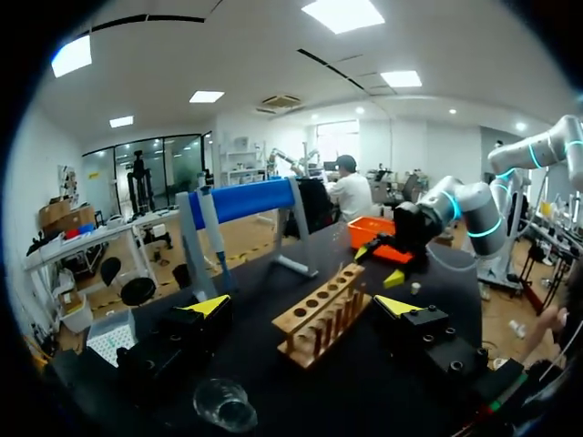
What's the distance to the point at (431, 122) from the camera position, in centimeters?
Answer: 357.6
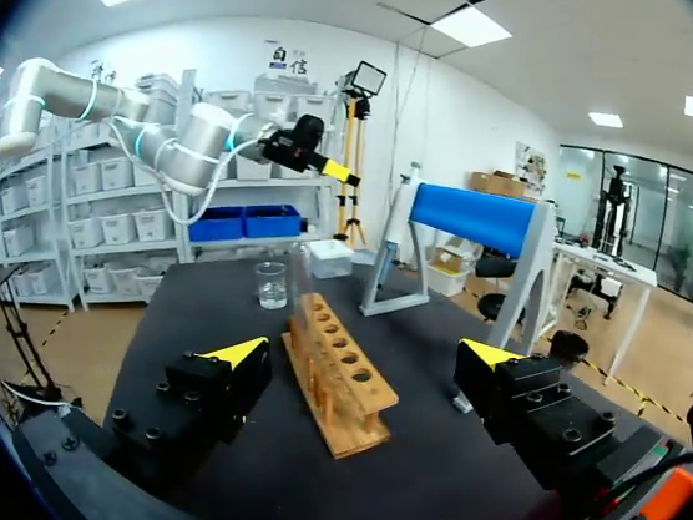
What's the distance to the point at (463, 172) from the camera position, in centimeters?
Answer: 310.1
